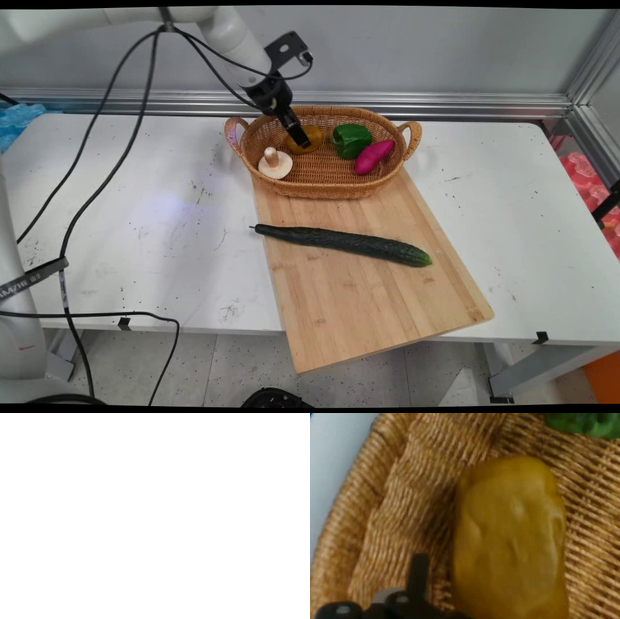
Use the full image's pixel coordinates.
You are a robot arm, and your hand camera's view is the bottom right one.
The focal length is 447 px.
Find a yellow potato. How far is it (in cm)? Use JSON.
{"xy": [511, 546], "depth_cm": 20.3}
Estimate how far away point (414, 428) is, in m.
0.239
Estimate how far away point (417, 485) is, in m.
0.243
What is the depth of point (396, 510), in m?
0.240
